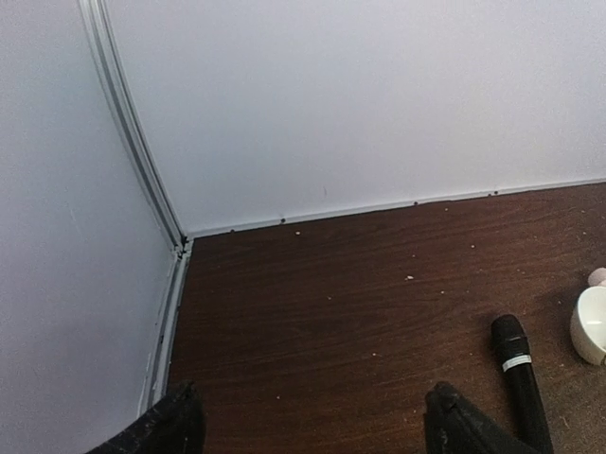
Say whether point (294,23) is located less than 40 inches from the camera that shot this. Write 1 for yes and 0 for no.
1
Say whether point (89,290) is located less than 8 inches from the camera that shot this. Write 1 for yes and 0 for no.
0
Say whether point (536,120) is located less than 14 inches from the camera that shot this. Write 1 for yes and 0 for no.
0
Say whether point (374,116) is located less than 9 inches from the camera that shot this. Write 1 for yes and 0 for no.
0
